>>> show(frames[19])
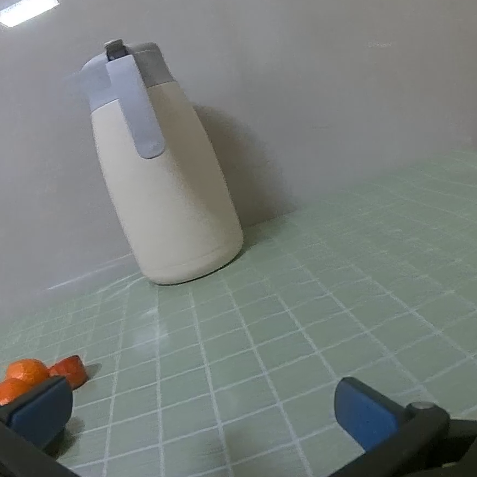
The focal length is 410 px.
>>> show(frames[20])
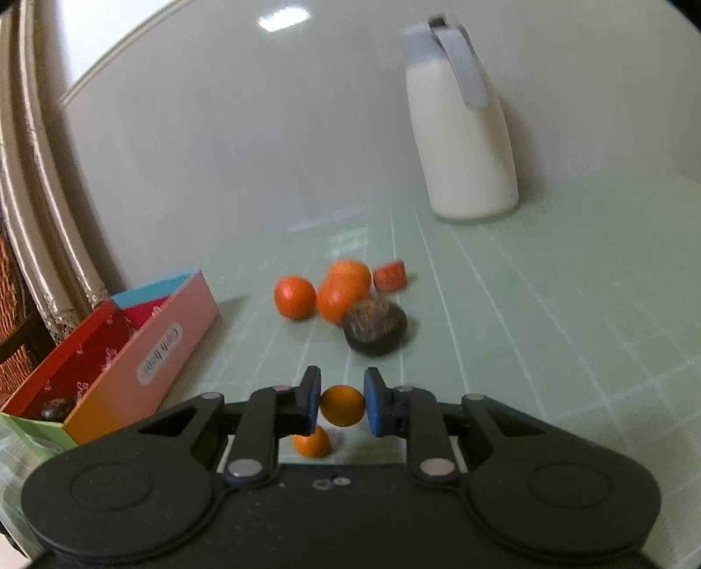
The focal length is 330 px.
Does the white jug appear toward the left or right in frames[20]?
right
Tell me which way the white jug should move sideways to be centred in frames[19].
right
